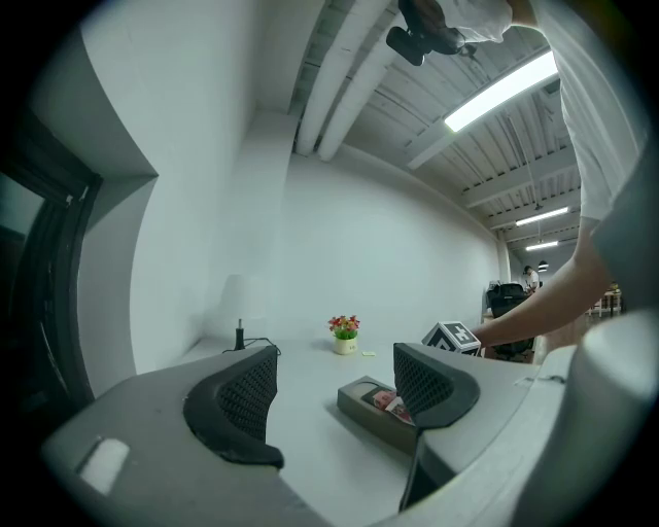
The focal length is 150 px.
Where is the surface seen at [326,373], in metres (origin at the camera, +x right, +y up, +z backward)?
(-0.020, -0.430, -0.538)

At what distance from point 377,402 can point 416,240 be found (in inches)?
71.99

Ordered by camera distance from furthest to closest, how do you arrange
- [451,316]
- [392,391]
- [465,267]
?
[465,267]
[451,316]
[392,391]

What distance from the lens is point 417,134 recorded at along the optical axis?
56.85 inches

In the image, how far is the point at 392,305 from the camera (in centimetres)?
151.6

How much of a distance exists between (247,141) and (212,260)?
3.150ft

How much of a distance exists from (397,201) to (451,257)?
4.084 ft

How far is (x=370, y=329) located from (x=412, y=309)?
59.8cm

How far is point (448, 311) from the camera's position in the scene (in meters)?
1.88

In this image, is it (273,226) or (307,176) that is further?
(307,176)

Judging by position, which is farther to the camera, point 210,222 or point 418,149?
point 418,149

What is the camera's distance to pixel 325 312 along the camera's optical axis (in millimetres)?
1267

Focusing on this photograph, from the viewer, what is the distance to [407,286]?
5.292 feet

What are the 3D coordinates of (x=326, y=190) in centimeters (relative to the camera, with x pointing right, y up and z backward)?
(-4.7, 69.7, -139.5)

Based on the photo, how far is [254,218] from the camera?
36.77 inches

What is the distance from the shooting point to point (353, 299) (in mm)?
1369

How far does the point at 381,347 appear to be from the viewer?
2.667 ft
